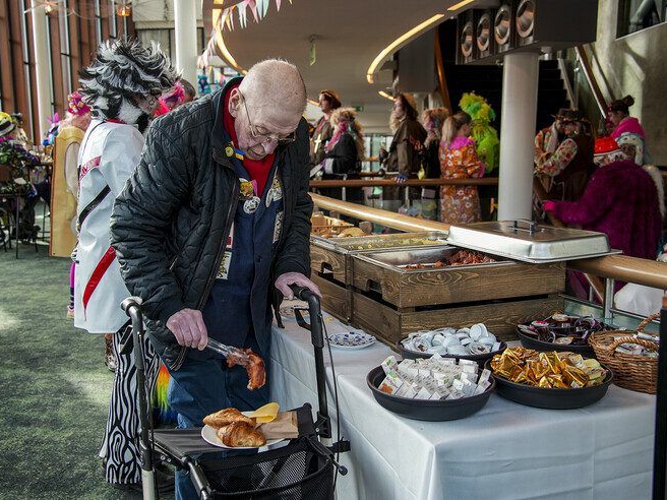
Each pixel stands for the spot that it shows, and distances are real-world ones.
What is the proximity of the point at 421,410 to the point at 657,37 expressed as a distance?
951cm

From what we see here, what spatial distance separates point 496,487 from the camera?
134 cm

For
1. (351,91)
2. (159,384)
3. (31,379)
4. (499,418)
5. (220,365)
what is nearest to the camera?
(499,418)

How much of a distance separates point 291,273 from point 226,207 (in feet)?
0.92

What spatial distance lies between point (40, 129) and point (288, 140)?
17124 millimetres

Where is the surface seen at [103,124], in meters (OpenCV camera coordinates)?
(-0.84, -0.46, 2.37)

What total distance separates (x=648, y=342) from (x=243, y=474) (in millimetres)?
979

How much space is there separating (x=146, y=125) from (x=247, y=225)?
0.97 metres

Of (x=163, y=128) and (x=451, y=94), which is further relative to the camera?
(x=451, y=94)

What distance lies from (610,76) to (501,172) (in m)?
5.32

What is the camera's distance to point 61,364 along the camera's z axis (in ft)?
13.2

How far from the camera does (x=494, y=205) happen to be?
6867 millimetres

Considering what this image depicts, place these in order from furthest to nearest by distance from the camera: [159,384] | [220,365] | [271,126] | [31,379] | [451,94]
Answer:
[451,94], [31,379], [159,384], [220,365], [271,126]

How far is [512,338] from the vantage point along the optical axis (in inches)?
76.5

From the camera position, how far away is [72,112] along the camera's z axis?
3554 millimetres

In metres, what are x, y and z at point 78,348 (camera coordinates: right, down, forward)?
(-1.71, 0.66, 4.37)

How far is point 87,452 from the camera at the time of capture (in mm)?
2819

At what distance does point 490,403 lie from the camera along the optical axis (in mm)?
1465

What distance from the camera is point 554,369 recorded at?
1458mm

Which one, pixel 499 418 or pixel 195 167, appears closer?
pixel 499 418

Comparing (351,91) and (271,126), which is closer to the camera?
(271,126)

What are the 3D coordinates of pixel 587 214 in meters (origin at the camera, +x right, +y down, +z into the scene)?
(1.47, -0.20, 3.84)

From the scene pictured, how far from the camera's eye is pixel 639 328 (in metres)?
1.62
